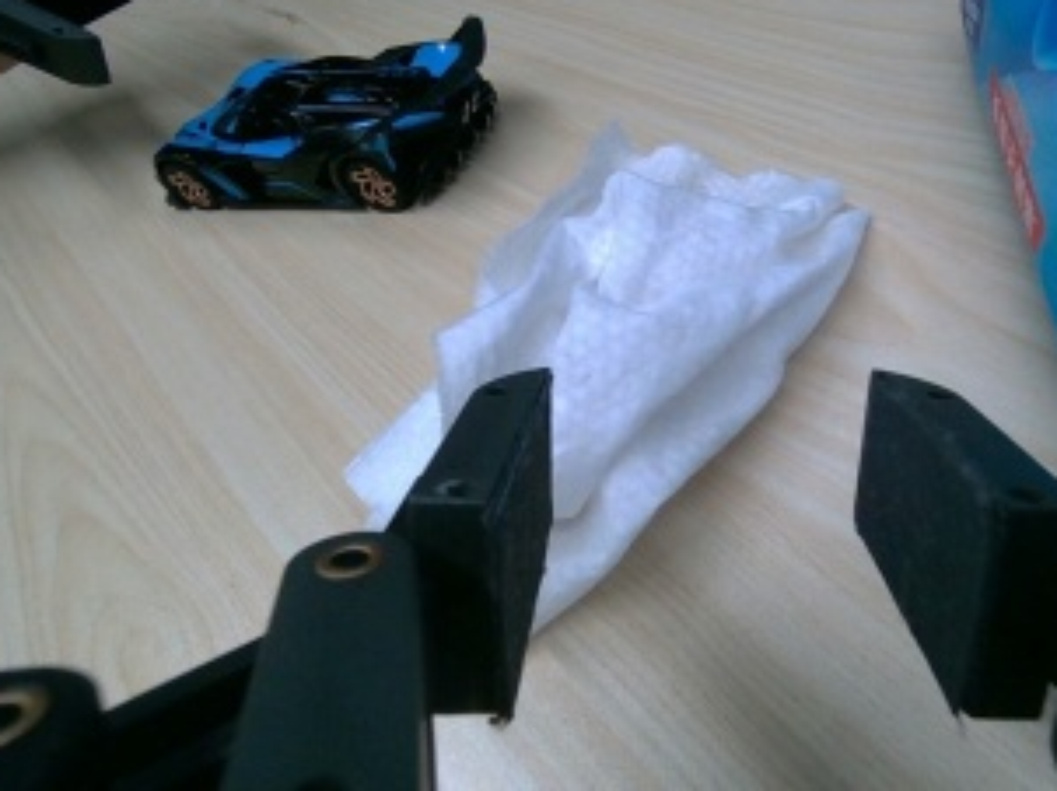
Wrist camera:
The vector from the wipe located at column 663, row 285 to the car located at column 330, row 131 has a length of 15.0 cm.
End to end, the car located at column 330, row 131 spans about 12.9 cm.
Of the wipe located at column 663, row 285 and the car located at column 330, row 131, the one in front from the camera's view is the wipe.
